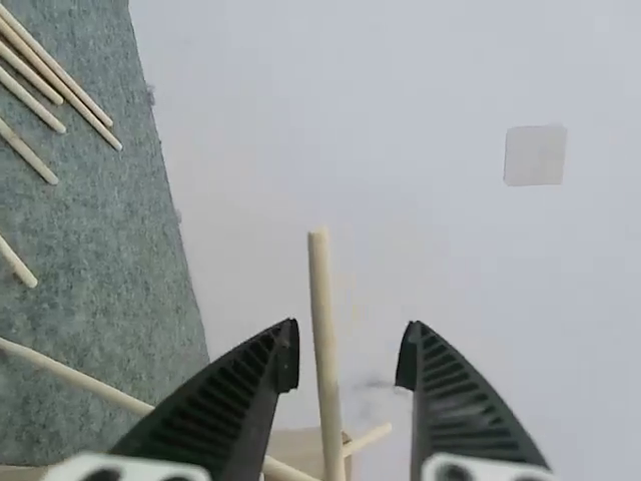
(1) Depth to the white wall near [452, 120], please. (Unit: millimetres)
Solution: 382 mm
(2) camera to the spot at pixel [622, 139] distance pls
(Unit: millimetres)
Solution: 367 mm
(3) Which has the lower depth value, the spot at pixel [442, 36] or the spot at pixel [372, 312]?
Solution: the spot at pixel [442, 36]
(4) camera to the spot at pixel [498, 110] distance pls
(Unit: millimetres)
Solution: 376 mm
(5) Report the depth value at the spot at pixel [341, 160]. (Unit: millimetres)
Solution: 397 mm
